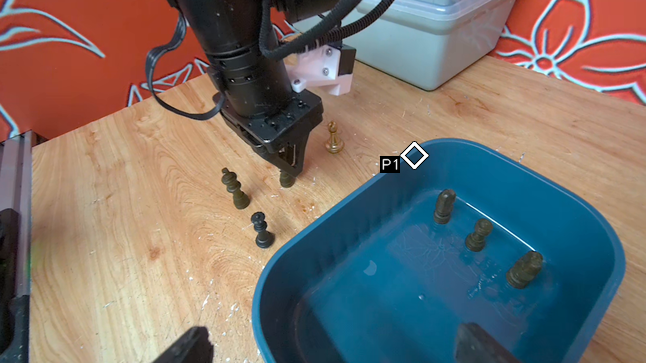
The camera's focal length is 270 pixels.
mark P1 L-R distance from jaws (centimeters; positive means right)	7.9
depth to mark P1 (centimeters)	26.8
